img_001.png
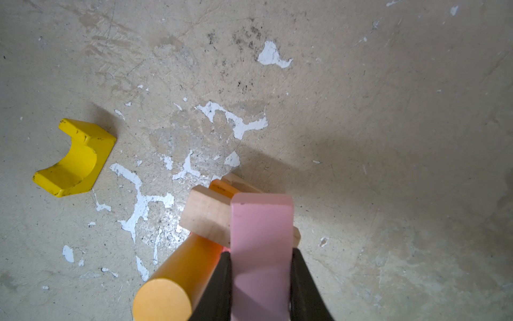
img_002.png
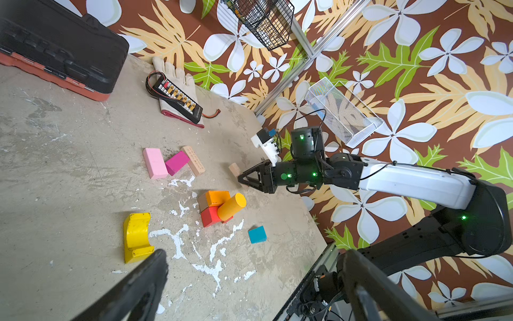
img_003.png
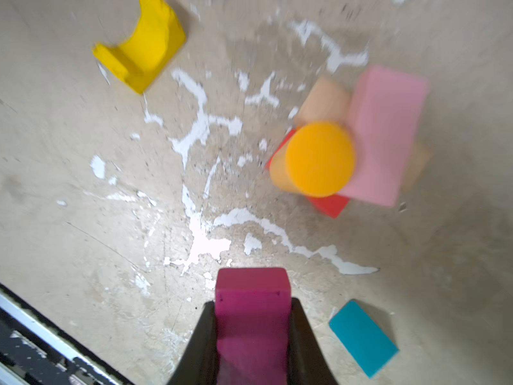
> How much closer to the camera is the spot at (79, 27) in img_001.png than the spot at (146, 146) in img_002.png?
7.9 in
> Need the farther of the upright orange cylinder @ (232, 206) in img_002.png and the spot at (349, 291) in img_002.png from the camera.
The upright orange cylinder @ (232, 206) in img_002.png
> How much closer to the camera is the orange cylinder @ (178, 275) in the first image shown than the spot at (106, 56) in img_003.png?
2.3 in
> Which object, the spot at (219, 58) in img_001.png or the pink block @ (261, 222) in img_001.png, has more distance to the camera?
The spot at (219, 58) in img_001.png
